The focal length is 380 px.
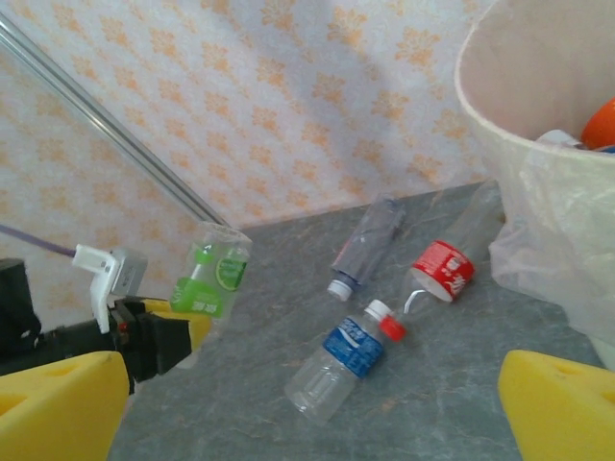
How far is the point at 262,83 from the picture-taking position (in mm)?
595

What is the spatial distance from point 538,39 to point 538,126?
58 millimetres

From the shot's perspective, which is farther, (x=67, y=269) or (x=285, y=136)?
(x=67, y=269)

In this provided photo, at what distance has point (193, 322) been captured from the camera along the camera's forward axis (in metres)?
0.391

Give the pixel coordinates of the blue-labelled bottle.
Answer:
(346, 355)

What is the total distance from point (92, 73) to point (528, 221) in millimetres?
813

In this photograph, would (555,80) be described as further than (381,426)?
No

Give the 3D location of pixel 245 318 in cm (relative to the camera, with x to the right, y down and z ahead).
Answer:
(-12.1, 16.7, 68.8)

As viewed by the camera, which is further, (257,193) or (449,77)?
(257,193)

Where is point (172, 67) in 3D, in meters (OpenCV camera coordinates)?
(-0.237, -0.273, 0.637)

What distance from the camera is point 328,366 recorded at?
44.5cm

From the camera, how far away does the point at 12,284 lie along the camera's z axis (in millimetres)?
299

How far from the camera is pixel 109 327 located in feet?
1.168

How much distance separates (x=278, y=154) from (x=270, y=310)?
28.9 centimetres

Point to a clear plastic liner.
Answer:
[558, 230]

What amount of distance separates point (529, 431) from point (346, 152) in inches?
23.21

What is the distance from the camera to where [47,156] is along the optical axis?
722 millimetres

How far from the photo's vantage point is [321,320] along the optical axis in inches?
22.62

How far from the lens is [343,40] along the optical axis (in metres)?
0.495
